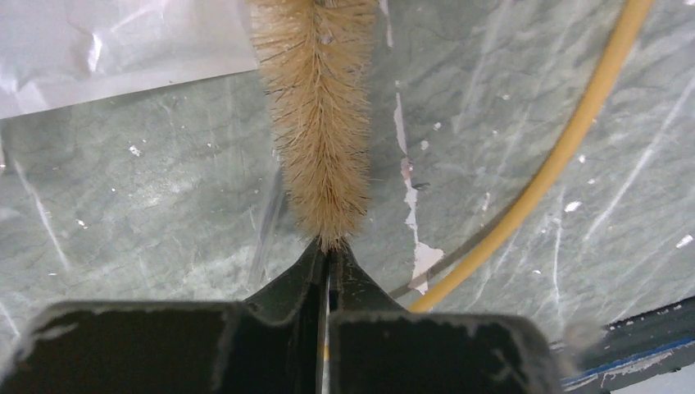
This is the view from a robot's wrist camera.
Input: what's the real distance the spot at pixel (549, 235) to the spot at pixel (203, 213)
(Unit: mm) A rough figure will do. Reply in plain English.
Output: Measured in 3D, the distance from the spot at pixel (549, 235) to the spot at pixel (203, 213) is 174 millimetres.
Input: Please tell me the depth of the spot at pixel (629, 82) as seen from the camera. (Unit: mm) A rough figure will do. Reply in plain English.
Output: From where the picture was taken, the spot at pixel (629, 82) is about 145 millimetres away.
Input: How far does the camera sit from the spot at pixel (33, 303) (mm)? A rough figure will do. Reply in plain English.
Output: Measured from the camera, the spot at pixel (33, 303) is 146 millimetres away.
Input: The spot at pixel (103, 342) or the spot at pixel (390, 226): which one is farther away from the camera? Reply in plain English.
Output: Of the pair the spot at pixel (103, 342) and the spot at pixel (390, 226), the one farther out is the spot at pixel (390, 226).
Input: Which is closer: the spot at pixel (203, 213), the spot at pixel (644, 335)? Reply in plain English.
Output: Comparing the spot at pixel (203, 213) and the spot at pixel (644, 335), the smaller distance from the camera belongs to the spot at pixel (203, 213).
